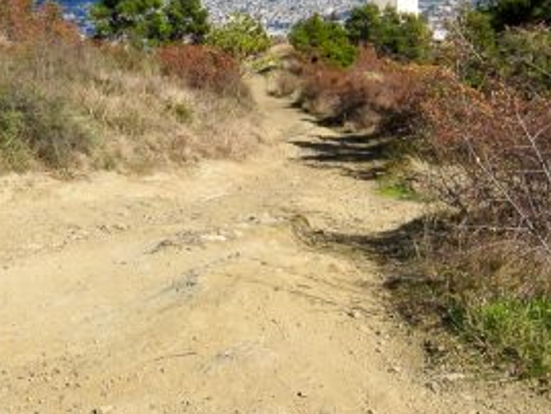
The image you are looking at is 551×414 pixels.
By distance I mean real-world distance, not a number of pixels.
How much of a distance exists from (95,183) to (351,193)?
152 inches

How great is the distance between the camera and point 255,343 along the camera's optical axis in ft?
17.9

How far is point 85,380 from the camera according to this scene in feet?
16.8

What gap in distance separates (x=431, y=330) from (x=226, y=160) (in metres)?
9.95

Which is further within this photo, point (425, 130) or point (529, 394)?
point (425, 130)

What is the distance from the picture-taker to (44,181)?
11.6 meters

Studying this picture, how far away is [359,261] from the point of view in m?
7.71

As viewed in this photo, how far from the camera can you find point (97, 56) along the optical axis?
1809 centimetres

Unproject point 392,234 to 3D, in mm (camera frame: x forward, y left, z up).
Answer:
(8871, -1079, -247)

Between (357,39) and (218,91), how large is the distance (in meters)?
18.8

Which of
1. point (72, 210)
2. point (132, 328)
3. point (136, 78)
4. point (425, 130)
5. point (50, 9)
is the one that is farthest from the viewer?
point (50, 9)

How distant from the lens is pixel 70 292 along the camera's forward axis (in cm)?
692

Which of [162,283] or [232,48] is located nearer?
[162,283]

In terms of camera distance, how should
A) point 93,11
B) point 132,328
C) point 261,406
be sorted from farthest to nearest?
point 93,11 → point 132,328 → point 261,406

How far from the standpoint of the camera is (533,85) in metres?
13.6

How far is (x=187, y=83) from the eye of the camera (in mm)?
19814

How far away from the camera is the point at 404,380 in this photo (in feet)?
16.7

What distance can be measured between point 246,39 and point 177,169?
18490 millimetres

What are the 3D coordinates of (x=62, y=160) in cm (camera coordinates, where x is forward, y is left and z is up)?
(1228, 291, 62)

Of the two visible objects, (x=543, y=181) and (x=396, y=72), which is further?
(x=396, y=72)

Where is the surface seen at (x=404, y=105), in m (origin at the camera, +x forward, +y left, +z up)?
(19.40, -2.65, 2.13)

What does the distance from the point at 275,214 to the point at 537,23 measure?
7.38 metres

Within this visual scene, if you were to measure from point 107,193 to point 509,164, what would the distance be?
6.17 metres
